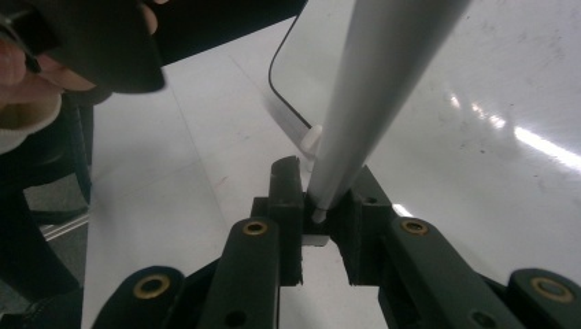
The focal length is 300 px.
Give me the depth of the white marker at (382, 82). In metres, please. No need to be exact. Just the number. 0.04
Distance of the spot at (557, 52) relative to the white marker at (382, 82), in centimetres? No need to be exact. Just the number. 14
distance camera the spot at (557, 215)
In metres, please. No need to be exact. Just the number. 0.12
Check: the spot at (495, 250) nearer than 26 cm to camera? Yep
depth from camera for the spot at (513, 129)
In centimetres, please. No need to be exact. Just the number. 13
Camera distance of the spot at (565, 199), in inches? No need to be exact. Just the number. 5
